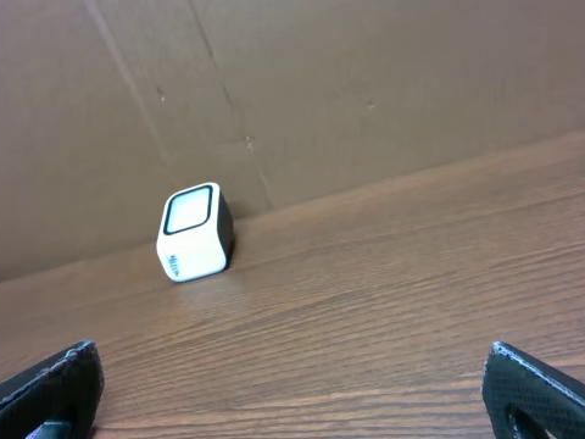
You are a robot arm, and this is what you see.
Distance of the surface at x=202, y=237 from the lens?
51.4 cm
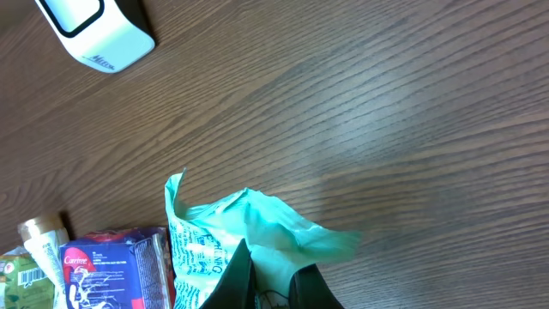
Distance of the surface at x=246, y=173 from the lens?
31.5 cm
